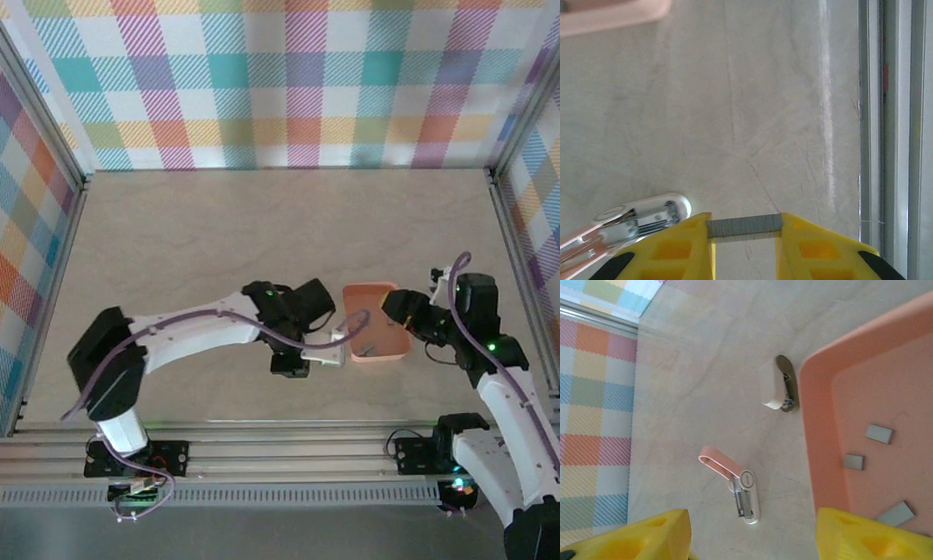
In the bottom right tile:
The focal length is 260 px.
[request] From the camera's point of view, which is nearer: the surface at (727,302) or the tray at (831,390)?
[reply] the tray at (831,390)
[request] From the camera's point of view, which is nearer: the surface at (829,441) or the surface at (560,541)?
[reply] the surface at (829,441)
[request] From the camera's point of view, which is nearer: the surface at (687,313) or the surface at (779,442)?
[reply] the surface at (779,442)
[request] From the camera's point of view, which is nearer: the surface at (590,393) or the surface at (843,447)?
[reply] the surface at (843,447)
